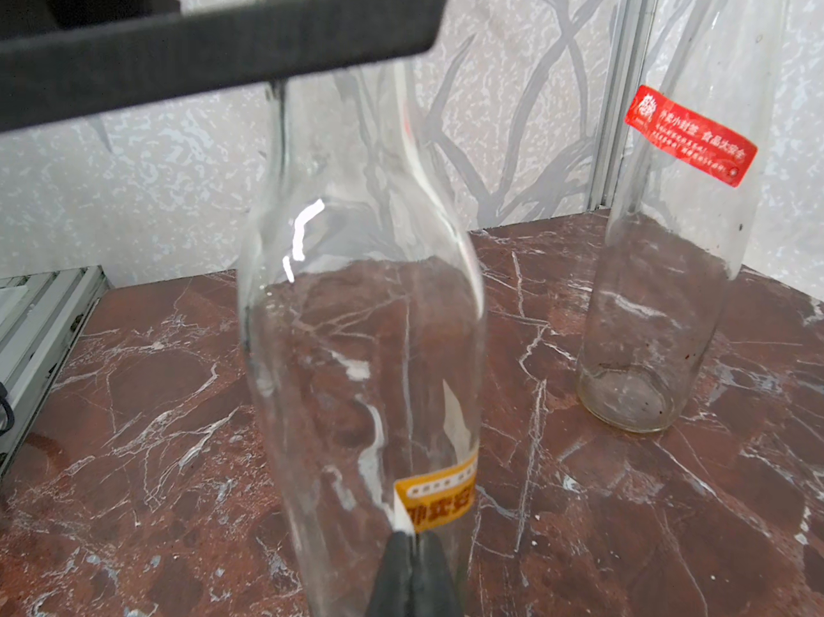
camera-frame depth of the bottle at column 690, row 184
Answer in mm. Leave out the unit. 223
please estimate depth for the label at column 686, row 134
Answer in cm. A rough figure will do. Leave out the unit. 22
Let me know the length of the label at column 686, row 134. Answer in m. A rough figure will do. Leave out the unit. 0.07
